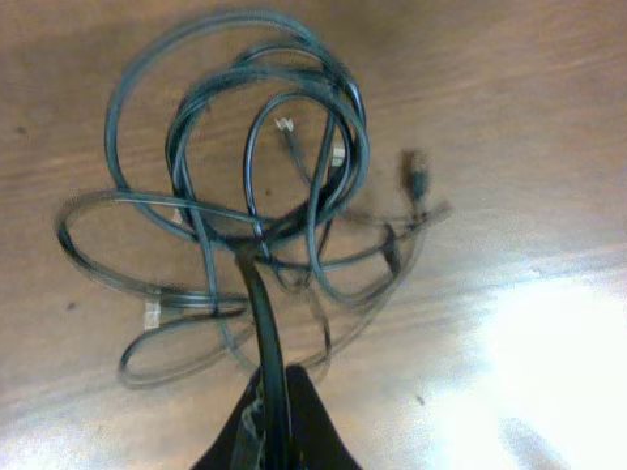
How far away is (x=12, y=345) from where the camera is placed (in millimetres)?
306

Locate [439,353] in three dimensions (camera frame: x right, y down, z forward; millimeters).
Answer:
(104, 99, 359)

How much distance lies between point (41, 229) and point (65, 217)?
0.066 feet

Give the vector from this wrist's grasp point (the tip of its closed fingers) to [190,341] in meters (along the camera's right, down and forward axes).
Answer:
(-0.090, 0.049, 0.231)

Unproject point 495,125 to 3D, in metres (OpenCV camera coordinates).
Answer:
(0.144, -0.086, 0.343)

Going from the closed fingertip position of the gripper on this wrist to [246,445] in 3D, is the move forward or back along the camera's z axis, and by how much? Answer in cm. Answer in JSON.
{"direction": "back", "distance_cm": 3.5}

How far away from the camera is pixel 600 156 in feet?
1.18

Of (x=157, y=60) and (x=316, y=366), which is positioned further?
(x=316, y=366)

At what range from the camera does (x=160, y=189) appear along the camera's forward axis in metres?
0.31

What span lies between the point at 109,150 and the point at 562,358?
0.41m

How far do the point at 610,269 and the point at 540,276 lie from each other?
0.07 metres

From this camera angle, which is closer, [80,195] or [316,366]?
[80,195]

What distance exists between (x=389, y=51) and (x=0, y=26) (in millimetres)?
279

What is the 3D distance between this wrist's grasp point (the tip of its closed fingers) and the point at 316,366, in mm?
260

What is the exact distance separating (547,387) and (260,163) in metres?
0.31

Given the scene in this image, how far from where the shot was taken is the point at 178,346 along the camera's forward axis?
0.33 metres

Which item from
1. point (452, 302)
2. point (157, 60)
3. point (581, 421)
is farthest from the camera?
point (581, 421)

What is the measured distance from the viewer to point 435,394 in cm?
36.3

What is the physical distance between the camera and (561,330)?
14.70 inches

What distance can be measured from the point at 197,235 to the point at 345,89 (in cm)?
15.7

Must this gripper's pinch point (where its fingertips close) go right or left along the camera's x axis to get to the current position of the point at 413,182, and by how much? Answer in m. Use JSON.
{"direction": "right", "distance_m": 0.084}

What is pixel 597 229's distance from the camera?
1.204ft

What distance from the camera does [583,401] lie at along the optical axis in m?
0.39

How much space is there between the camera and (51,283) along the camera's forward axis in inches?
12.03

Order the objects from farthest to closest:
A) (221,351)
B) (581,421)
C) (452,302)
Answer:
1. (581,421)
2. (452,302)
3. (221,351)

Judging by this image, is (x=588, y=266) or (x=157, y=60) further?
(x=588, y=266)

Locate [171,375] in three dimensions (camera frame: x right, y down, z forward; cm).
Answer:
(-11.2, 11.1, 32.7)
